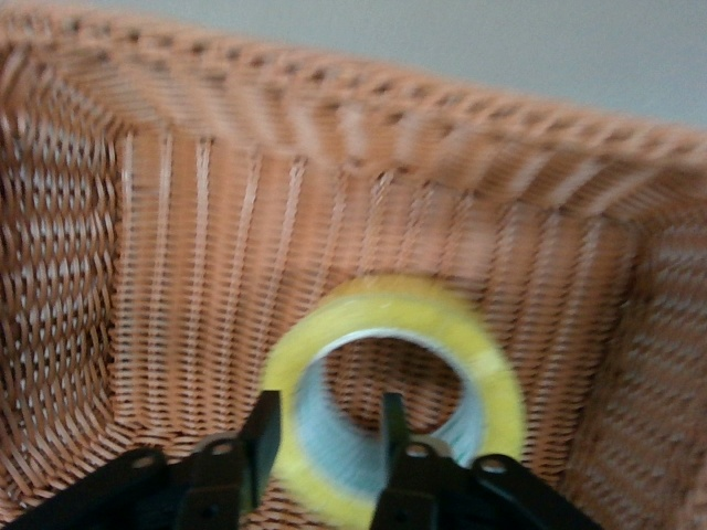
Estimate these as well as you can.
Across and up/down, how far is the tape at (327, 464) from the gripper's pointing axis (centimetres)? Move 0.3 cm left and 3.1 cm down.
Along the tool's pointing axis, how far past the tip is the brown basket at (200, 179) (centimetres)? About 7.1 cm, forward only.
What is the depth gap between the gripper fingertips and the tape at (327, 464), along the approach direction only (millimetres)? Looks like 31 mm.
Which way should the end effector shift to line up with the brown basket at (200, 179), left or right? left
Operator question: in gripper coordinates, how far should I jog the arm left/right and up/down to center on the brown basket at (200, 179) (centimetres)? Move 7.3 cm left and 10.4 cm up.
